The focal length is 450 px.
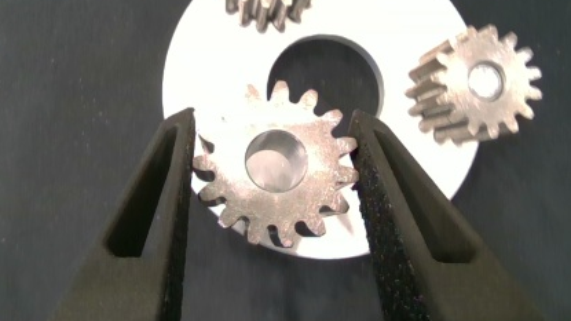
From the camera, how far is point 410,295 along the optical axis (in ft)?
0.267

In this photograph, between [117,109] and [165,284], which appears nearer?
[165,284]

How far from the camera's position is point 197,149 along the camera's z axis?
115mm

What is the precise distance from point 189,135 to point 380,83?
0.120m

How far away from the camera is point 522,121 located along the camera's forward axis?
0.714 feet

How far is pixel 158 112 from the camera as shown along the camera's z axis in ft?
0.624

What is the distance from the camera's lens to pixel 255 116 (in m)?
0.110

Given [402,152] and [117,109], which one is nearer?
[402,152]

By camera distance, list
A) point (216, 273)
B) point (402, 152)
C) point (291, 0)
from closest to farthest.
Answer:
1. point (402, 152)
2. point (291, 0)
3. point (216, 273)

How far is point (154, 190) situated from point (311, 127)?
4.2cm

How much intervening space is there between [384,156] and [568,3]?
17.9 centimetres

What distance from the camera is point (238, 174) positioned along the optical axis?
0.109 m

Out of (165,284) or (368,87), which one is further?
(368,87)

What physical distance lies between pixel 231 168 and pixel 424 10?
139 millimetres

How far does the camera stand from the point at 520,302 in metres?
0.076

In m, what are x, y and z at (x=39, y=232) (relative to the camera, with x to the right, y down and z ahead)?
(-0.105, 0.031, 0.180)

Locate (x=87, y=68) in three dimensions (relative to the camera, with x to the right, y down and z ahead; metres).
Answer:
(-0.087, -0.040, 0.186)

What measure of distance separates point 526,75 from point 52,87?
0.191 metres

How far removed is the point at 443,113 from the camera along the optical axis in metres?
0.180

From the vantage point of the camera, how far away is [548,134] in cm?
22.0

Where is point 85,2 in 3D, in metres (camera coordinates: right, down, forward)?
(-0.089, -0.071, 0.187)

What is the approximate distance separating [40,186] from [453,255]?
16.5 cm

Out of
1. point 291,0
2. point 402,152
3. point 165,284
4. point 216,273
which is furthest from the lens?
point 216,273
